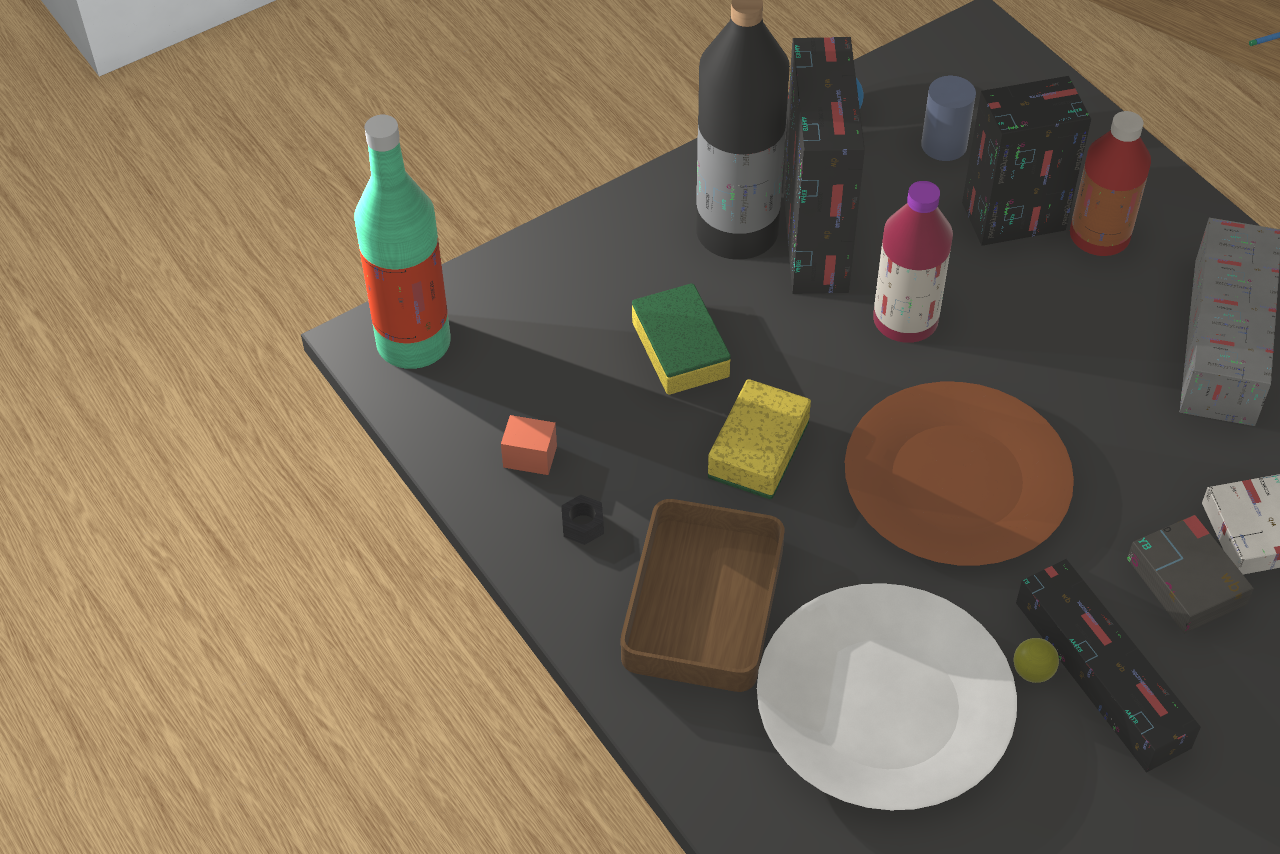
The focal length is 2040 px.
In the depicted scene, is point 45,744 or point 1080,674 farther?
point 45,744

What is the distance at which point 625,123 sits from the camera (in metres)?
3.26

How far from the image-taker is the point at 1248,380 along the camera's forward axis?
195.7cm

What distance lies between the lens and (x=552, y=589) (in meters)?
1.90

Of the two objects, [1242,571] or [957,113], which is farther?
[957,113]

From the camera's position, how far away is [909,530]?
192.2 centimetres

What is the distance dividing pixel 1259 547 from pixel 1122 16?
172.5 cm

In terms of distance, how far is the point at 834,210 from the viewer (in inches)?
79.38

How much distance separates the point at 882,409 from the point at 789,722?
363 mm

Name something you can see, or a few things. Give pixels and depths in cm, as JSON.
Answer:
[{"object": "sponge", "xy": [759, 439], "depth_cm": 195.5}]

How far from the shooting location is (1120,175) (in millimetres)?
2052

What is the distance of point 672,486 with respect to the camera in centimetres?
196.8

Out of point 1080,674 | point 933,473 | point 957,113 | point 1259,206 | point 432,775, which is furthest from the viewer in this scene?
point 1259,206

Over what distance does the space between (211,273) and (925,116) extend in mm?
1288

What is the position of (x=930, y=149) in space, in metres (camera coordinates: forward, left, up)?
(2.227, -0.317, 0.303)

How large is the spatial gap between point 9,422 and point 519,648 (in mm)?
829

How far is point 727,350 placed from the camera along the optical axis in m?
2.03

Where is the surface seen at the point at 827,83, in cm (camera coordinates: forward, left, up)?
(200.5, -18.4, 33.7)
